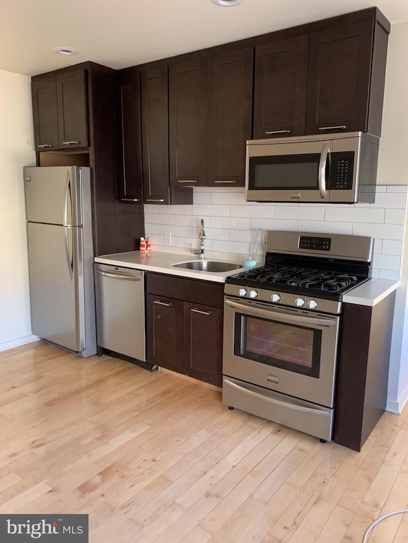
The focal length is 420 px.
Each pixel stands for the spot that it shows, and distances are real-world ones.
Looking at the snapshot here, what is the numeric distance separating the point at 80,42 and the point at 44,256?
1.81 m

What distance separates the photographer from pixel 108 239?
3.75m

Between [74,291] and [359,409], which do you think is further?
[74,291]

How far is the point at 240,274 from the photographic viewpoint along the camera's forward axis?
2863 mm

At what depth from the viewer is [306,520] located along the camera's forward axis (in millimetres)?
1942

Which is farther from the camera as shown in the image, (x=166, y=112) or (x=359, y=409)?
(x=166, y=112)

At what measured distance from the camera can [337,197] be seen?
254cm

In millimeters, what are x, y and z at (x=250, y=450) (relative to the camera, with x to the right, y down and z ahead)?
(276, 1053, 2467)

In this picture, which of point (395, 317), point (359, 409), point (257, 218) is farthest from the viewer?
point (257, 218)

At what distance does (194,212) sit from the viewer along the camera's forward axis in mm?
3729

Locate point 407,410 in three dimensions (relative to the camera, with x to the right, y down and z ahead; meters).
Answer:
(1.43, 0.98, 2.95)

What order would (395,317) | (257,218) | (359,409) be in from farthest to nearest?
1. (257,218)
2. (395,317)
3. (359,409)

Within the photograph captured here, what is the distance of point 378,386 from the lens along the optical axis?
8.61 feet

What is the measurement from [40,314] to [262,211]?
2.31 metres

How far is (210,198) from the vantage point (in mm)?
3604

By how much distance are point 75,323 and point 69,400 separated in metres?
0.81

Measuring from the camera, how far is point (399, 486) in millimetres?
2186

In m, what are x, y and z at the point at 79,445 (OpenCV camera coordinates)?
(-0.74, 1.04, 2.50)

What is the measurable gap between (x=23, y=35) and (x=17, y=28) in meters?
0.14

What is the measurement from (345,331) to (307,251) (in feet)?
2.70

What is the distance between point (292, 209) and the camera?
314 centimetres

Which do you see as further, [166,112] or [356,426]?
[166,112]

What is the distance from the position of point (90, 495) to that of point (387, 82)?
115 inches
